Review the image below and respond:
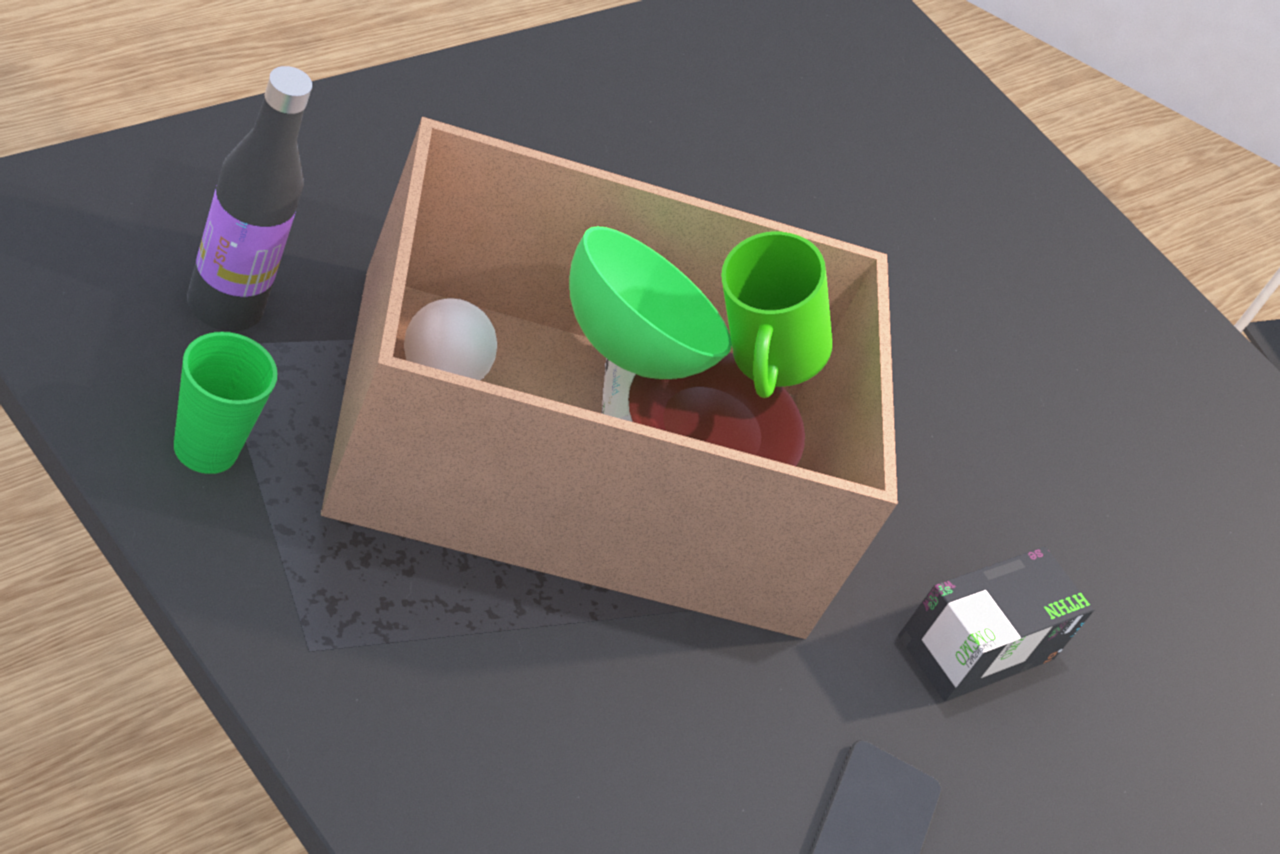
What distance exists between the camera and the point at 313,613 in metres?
1.557

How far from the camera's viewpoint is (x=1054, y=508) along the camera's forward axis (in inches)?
74.18

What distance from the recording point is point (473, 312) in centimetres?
169.7

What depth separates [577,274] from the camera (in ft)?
5.352

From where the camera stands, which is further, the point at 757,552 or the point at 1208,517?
the point at 1208,517

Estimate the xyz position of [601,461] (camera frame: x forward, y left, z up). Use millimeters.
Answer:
(1557, 27, -24)

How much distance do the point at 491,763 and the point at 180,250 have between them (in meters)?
0.497

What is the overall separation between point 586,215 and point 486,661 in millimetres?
367

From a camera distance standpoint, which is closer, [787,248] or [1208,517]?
[787,248]

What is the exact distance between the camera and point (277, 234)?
1635 millimetres

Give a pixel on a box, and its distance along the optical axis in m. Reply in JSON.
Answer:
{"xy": [994, 623], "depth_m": 1.675}

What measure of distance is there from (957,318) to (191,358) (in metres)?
0.747

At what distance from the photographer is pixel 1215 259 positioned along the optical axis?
12.483ft

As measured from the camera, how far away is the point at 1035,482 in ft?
6.224

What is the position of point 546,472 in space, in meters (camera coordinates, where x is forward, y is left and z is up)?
(1.569, 0.066, -0.032)

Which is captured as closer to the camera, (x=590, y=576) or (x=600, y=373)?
(x=590, y=576)

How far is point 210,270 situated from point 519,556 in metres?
0.316

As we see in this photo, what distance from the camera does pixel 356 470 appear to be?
1577mm

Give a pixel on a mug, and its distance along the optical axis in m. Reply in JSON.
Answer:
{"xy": [772, 286], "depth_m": 1.691}
